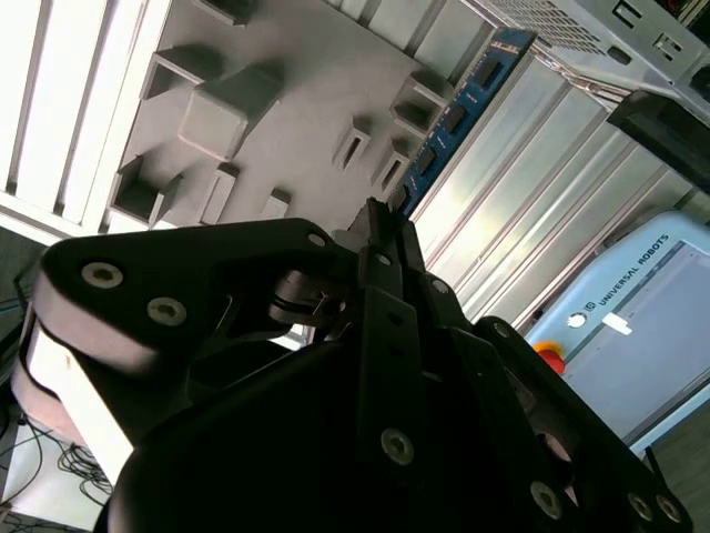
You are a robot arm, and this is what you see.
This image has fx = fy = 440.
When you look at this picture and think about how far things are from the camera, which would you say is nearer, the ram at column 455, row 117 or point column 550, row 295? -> ram at column 455, row 117
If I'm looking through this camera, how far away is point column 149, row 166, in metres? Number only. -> 0.360
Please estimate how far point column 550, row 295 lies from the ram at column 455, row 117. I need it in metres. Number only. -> 0.337
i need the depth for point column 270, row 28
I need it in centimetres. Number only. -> 30.9
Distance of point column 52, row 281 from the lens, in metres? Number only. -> 0.070
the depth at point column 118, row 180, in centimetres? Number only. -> 32.7
